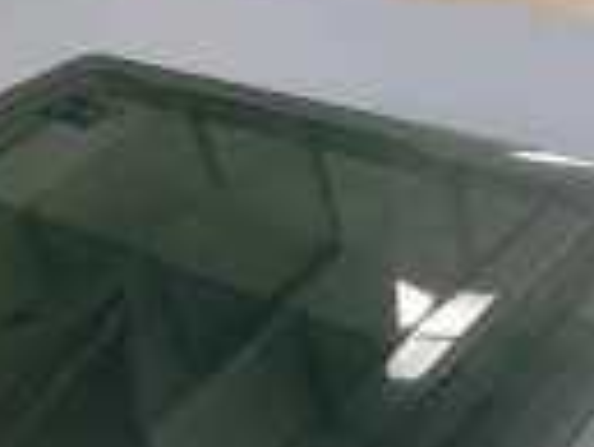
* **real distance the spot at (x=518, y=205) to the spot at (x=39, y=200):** 132 millimeters
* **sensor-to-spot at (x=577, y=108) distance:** 336 millimeters
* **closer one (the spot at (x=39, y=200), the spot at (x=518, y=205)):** the spot at (x=518, y=205)
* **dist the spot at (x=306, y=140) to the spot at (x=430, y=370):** 112 millimeters
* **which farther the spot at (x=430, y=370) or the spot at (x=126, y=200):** the spot at (x=126, y=200)
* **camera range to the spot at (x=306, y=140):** 287 millimeters
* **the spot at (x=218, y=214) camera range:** 264 millimeters
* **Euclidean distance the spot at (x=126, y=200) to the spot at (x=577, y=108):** 154 millimeters
